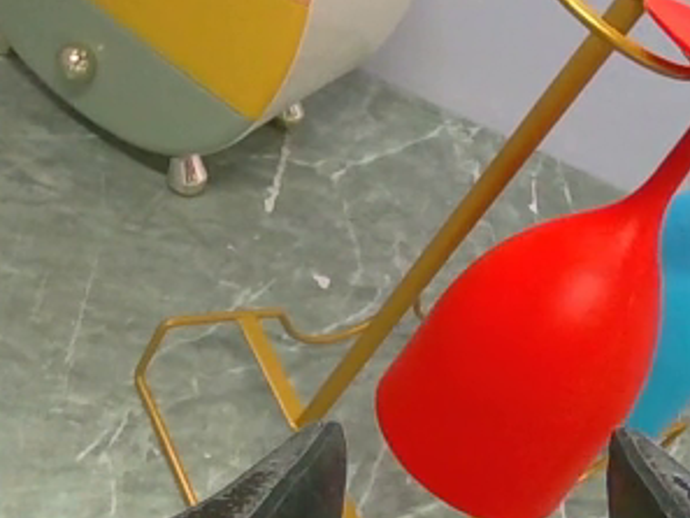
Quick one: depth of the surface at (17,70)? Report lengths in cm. around 64.6 cm
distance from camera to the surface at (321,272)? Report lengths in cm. around 63.0 cm
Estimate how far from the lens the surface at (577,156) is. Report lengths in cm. around 86.8 cm
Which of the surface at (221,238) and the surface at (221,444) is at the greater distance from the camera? the surface at (221,238)
